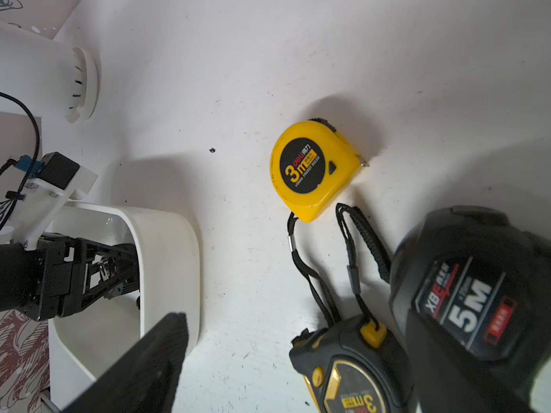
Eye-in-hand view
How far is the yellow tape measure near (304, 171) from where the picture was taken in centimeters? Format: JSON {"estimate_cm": 17.5}
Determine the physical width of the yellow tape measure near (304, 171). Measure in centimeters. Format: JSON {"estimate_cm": 5.7}
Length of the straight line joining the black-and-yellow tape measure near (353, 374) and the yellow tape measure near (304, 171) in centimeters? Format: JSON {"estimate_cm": 11.3}
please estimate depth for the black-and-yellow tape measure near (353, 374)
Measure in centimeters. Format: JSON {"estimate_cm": 14.7}
